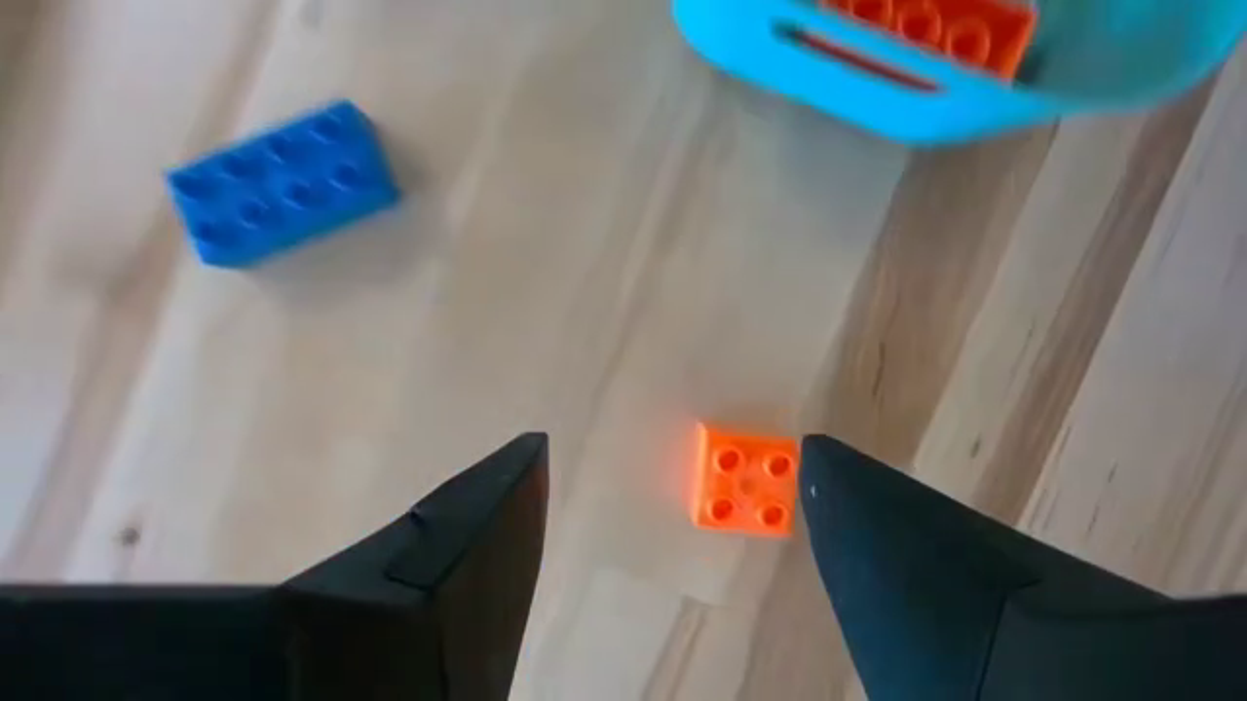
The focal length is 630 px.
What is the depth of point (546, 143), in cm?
21.7
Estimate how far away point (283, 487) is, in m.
0.223
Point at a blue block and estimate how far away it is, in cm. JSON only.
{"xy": [283, 184], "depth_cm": 20.2}
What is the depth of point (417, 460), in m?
0.222
